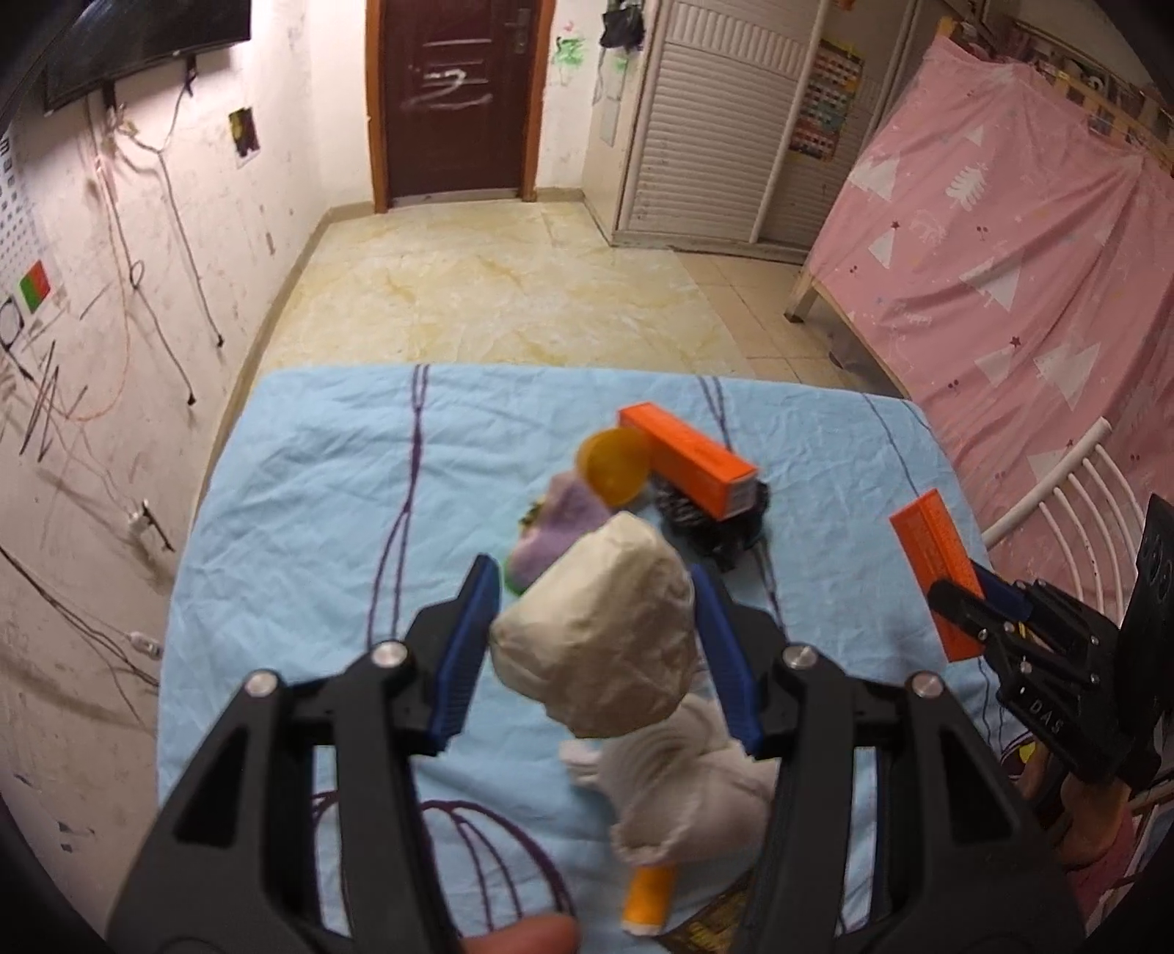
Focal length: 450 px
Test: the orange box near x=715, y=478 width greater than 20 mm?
Yep
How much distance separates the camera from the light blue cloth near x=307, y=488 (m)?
Approximately 0.231 m
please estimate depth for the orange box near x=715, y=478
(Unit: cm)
Approximately 21.0 cm
